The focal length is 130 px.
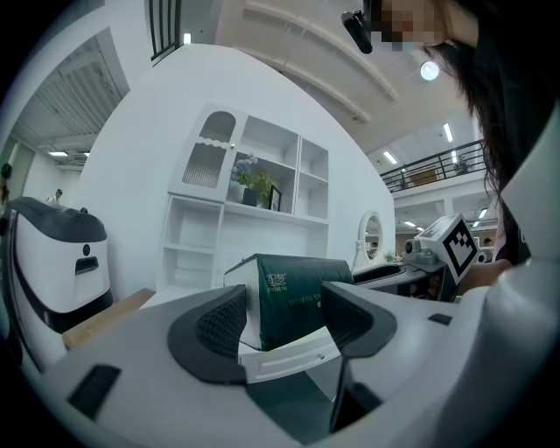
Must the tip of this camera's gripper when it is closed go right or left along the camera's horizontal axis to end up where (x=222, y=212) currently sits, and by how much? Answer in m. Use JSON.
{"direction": "left", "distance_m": 0.309}

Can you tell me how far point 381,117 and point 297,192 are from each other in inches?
232.59

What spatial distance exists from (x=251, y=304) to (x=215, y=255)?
2.001 ft

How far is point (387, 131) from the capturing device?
378.0 cm

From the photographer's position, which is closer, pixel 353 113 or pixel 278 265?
pixel 278 265

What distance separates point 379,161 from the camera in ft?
16.57

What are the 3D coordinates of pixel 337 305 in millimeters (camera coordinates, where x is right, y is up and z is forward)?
(42, -64, 86)

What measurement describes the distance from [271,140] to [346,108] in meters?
5.63

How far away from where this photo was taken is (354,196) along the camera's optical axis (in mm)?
1480

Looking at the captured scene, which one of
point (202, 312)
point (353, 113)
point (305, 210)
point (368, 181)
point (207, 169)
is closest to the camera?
point (202, 312)

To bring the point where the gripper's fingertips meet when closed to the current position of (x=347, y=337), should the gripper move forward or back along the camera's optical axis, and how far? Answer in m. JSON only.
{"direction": "back", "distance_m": 0.040}

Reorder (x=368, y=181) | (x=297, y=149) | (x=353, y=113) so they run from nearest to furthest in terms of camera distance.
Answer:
(x=297, y=149) → (x=368, y=181) → (x=353, y=113)

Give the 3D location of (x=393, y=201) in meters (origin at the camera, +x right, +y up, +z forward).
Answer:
(2.125, 0.380, 2.057)

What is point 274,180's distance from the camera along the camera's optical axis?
3.376 feet

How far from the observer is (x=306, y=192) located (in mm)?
1156

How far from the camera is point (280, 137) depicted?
3.077 feet

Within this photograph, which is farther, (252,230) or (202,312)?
(252,230)

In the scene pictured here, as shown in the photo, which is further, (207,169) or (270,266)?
(207,169)

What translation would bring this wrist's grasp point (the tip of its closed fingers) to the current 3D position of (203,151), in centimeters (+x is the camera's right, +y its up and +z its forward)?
(-43.2, 43.6, 50.3)

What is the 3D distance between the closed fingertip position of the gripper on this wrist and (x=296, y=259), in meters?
0.02

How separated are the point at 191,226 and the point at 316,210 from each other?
926mm

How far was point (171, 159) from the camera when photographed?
0.71 metres

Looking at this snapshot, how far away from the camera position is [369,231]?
157.6 cm

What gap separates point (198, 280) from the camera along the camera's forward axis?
0.74 m

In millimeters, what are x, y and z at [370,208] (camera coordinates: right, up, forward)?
(1235, 180, 1624)

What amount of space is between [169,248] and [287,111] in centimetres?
161.4

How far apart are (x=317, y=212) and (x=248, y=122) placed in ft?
2.79
